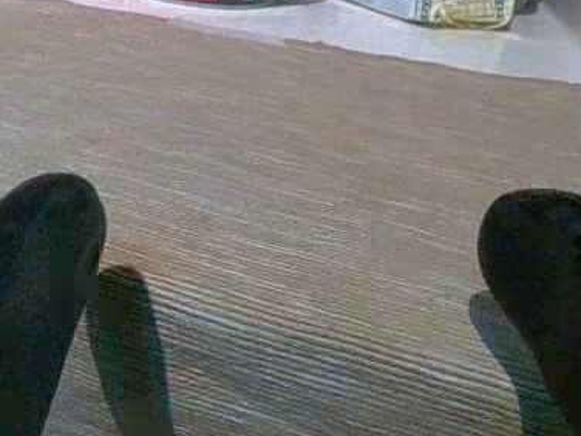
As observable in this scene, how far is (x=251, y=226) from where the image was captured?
0.139 meters

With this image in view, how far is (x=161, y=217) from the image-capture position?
0.450ft

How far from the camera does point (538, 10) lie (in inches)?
18.48

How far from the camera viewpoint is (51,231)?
0.080 meters

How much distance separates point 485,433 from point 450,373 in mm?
10

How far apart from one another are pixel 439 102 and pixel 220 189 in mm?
121

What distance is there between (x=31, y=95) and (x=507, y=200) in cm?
15.6

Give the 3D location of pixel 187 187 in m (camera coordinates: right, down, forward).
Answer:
(-0.025, -0.007, 0.152)

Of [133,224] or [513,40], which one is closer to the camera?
[133,224]

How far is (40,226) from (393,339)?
6.2 cm

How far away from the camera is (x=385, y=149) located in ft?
0.627

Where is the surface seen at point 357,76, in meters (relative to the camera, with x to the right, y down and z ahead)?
(0.028, -0.060, 0.264)

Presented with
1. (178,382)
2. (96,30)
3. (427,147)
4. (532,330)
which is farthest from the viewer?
(96,30)

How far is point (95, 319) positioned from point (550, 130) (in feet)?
0.576

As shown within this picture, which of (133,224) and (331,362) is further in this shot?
(133,224)

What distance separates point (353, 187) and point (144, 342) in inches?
2.81

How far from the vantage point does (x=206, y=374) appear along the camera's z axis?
114mm

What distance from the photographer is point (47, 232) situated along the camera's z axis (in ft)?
0.258

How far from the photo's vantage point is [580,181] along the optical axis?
0.609 feet

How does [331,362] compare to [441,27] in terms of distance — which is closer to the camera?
[331,362]

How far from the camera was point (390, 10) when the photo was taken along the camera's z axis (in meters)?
0.411

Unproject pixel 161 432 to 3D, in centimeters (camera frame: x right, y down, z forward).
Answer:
(-2.5, 4.1, 12.3)

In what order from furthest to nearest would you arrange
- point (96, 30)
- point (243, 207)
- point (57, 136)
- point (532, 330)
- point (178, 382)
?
point (96, 30)
point (57, 136)
point (243, 207)
point (178, 382)
point (532, 330)
